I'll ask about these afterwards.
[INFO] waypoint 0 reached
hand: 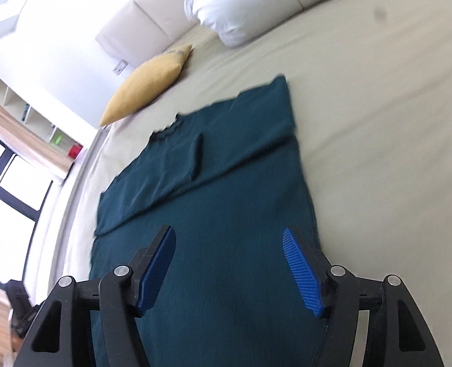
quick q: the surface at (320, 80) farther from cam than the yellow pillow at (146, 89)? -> no
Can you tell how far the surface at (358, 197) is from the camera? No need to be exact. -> about 17 centimeters
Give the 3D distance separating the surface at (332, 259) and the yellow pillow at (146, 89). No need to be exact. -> about 86 centimeters
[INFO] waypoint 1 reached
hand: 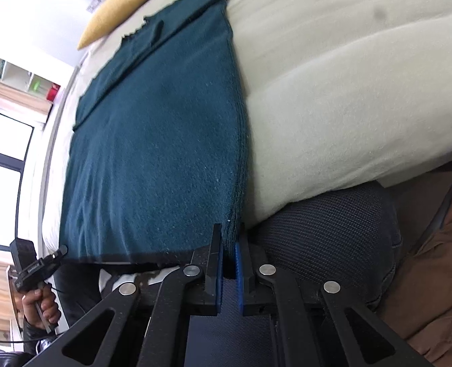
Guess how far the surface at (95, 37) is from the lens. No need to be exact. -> about 66 centimeters
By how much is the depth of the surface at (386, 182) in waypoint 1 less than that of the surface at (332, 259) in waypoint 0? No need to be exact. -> 5 centimeters
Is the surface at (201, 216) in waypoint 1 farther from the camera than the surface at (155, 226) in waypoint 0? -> no
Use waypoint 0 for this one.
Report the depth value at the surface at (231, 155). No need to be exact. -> about 30 centimeters
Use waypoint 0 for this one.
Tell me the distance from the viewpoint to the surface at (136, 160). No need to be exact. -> about 55 centimeters
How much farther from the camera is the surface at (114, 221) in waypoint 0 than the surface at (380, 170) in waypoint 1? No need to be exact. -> 35 centimeters
